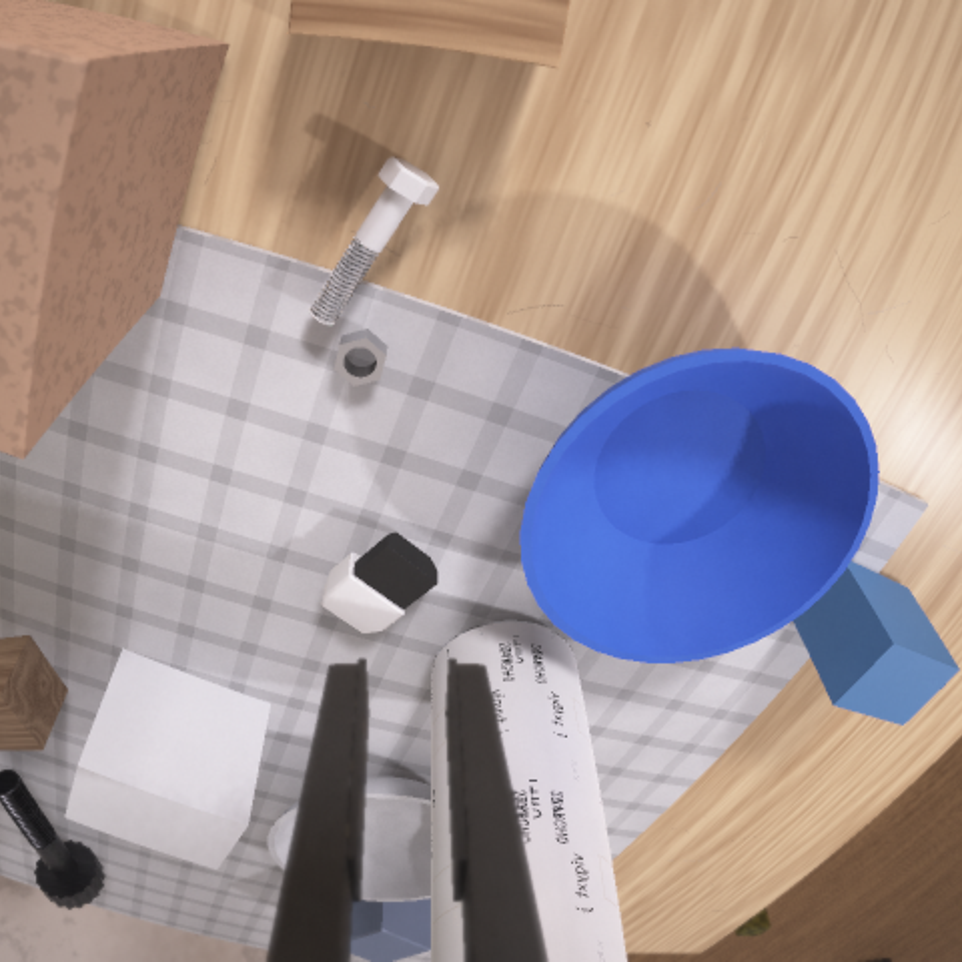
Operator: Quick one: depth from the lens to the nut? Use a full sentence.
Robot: From where the picture was taken, the nut is about 8.1 in away.
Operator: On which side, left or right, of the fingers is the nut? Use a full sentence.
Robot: The lateral correction needed for the nut is to the left.
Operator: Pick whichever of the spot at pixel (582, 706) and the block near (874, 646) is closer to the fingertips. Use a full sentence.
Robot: Of the spot at pixel (582, 706) and the block near (874, 646), the fingers are closer to the spot at pixel (582, 706).
